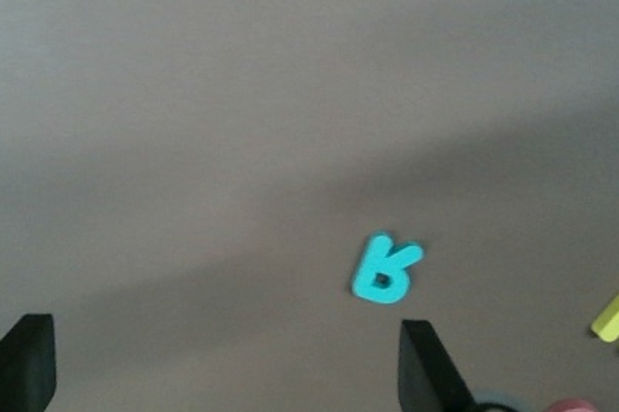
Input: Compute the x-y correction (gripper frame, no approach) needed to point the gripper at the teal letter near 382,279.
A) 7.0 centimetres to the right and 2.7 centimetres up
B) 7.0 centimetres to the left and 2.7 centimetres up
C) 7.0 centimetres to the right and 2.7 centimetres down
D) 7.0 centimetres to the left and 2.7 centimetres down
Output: C)
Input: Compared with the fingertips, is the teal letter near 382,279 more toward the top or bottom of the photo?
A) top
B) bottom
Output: A)
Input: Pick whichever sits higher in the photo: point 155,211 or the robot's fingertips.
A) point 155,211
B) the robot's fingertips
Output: A)
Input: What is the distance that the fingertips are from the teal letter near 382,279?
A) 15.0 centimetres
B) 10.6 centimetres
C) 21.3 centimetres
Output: A)
